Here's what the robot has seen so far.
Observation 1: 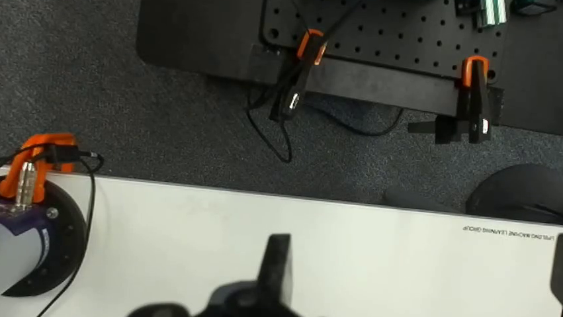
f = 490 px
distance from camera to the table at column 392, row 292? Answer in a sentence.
Looking through the camera, the table at column 392, row 292 is about 28.4 in away.
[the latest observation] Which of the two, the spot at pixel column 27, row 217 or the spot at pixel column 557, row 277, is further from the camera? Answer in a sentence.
Between the spot at pixel column 27, row 217 and the spot at pixel column 557, row 277, the more distant from the lens is the spot at pixel column 27, row 217.
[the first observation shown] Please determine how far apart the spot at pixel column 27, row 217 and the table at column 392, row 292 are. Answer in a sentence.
The actual distance between the spot at pixel column 27, row 217 and the table at column 392, row 292 is close to 19.8 in.
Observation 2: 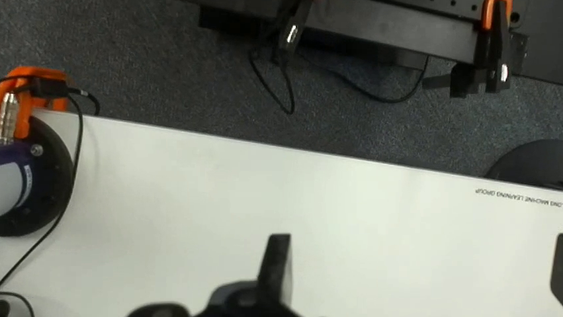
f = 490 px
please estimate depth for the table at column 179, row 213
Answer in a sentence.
The distance between the lens and the table at column 179, row 213 is 25.9 in.
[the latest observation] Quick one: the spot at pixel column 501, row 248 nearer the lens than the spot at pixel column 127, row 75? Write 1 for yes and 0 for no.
1
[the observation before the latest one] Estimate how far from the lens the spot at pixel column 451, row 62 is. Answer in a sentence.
The spot at pixel column 451, row 62 lies at roughly 24.0 in from the camera.
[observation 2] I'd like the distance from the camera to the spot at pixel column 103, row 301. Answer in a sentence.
The spot at pixel column 103, row 301 is at a depth of 26.5 in.
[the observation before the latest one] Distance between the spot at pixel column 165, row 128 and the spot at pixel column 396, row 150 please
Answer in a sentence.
The distance separating the spot at pixel column 165, row 128 and the spot at pixel column 396, row 150 is roughly 27.9 in.
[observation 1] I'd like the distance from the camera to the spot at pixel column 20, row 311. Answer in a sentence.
The depth at the spot at pixel column 20, row 311 is 27.2 in.
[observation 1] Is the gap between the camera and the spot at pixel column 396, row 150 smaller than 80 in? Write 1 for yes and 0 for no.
1
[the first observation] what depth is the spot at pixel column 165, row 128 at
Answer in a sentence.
The distance between the camera and the spot at pixel column 165, row 128 comes out to 57.7 in.
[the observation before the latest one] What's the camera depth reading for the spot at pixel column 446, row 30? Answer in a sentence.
The image puts the spot at pixel column 446, row 30 at a depth of 23.9 in.
